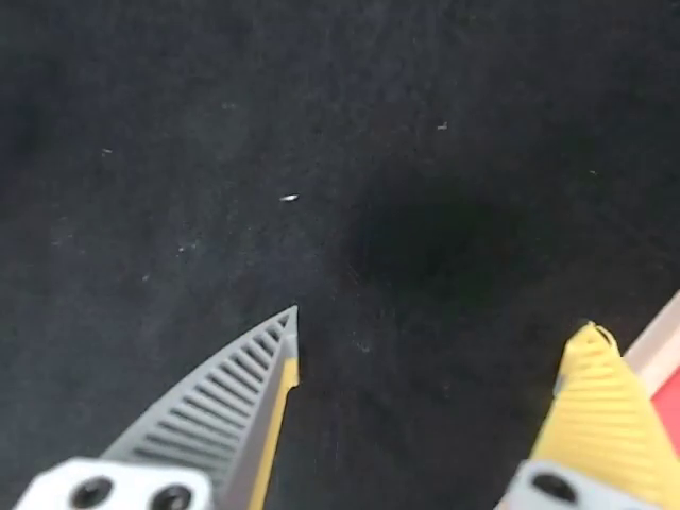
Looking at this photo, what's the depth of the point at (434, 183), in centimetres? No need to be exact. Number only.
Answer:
13
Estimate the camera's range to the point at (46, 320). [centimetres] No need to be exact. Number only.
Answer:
15
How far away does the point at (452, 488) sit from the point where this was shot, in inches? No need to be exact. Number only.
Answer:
7
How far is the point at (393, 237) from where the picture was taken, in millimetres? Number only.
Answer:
133
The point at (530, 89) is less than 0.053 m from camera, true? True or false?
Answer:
False
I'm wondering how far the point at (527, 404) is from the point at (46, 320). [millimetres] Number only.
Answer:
154
